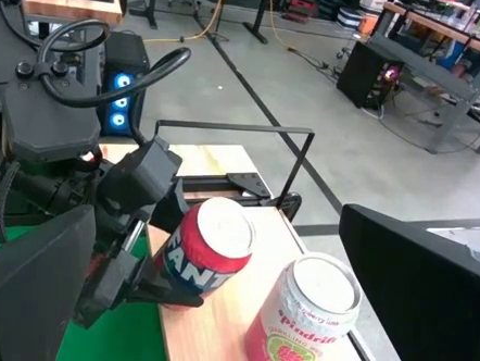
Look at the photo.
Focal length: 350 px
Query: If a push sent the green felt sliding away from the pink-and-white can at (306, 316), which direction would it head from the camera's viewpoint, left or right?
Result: left
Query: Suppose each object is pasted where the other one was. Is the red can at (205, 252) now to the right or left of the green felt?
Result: left
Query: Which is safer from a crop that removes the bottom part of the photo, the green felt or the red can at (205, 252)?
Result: the red can
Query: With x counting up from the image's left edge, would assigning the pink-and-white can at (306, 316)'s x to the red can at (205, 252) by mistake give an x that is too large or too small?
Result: too large
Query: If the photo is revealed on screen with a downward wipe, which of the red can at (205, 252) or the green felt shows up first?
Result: the red can
